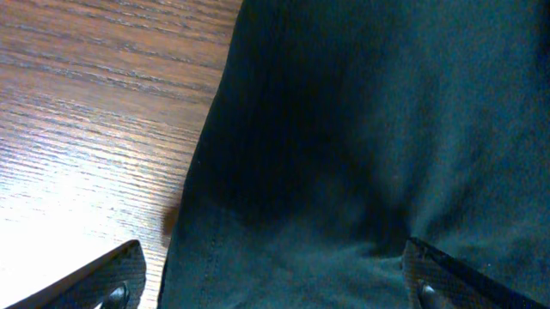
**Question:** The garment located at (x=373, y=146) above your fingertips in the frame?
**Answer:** Yes.

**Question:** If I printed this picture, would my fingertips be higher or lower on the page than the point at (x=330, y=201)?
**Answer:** Lower.

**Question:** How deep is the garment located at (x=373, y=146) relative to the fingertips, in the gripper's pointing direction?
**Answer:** 0.017m.

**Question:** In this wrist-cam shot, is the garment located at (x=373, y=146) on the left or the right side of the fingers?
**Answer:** Right.

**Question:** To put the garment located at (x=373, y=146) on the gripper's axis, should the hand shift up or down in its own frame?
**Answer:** Up.

